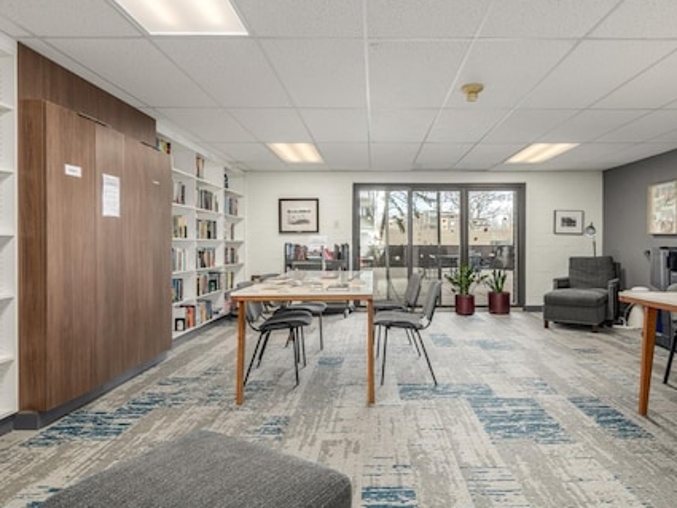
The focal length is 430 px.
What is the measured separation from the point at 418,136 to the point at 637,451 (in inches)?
153

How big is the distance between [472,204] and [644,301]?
5.25m

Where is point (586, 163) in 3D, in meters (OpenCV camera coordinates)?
(4.03, -1.46, 6.63)

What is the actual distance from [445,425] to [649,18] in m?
2.71

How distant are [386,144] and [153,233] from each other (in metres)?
2.95

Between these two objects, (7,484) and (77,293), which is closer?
(7,484)

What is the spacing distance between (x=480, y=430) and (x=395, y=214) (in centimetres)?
545

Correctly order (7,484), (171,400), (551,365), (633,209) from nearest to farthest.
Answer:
(7,484), (171,400), (551,365), (633,209)

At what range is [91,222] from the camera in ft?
11.2

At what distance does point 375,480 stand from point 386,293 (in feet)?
15.2

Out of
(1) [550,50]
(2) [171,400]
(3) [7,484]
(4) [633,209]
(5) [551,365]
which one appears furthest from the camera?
(4) [633,209]

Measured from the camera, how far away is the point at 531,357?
4.29 m

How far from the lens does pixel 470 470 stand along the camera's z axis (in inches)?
85.3

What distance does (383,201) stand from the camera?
7.77 m

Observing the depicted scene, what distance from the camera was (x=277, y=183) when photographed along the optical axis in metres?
7.84

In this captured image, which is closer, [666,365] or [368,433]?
[368,433]

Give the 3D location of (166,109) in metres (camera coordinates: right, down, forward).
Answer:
(-1.62, -1.39, 4.35)

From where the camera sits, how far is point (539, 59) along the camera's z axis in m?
2.93

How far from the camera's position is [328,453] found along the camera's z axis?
2.41 m

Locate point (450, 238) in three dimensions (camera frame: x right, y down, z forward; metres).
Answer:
(2.05, -0.29, 7.69)

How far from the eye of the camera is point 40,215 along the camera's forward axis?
117 inches

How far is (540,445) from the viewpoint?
7.88 feet

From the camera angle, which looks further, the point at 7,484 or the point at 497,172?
the point at 497,172
